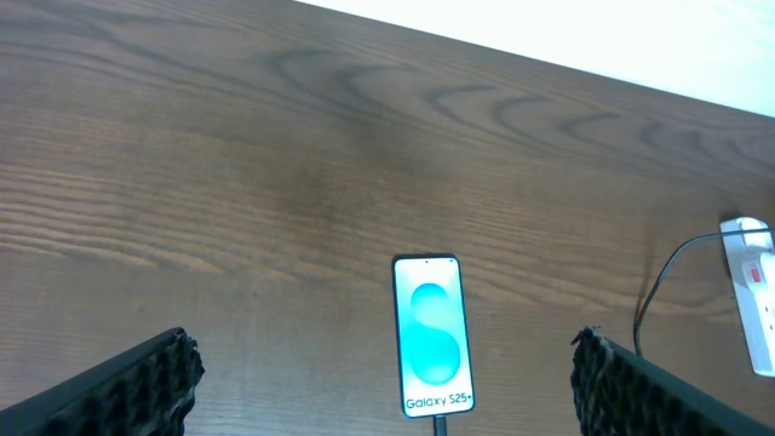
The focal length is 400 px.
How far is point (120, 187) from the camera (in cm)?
38.6
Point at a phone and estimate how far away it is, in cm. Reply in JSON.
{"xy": [431, 328], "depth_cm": 41.4}
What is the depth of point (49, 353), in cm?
33.4
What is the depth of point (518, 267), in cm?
46.3
